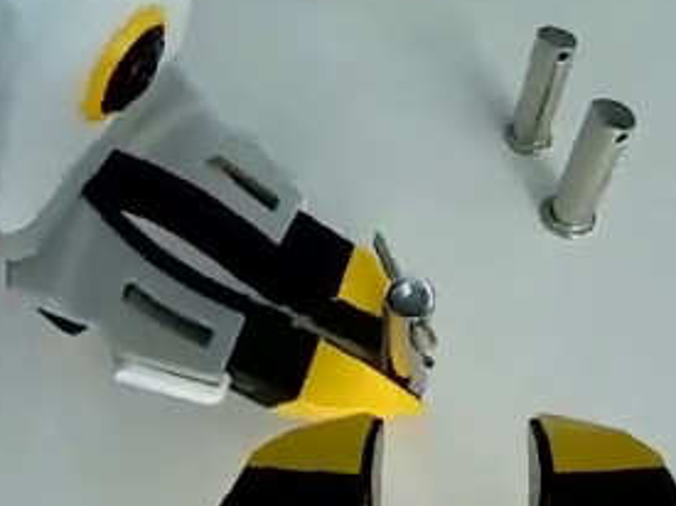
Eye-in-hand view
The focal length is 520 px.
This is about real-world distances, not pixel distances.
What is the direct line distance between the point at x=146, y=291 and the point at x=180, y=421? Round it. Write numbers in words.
seven centimetres
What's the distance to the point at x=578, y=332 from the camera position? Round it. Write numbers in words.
nineteen centimetres
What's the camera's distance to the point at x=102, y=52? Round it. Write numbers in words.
eight centimetres
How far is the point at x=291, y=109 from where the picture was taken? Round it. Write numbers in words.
twenty-seven centimetres
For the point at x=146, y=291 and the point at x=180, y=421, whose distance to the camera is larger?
the point at x=180, y=421
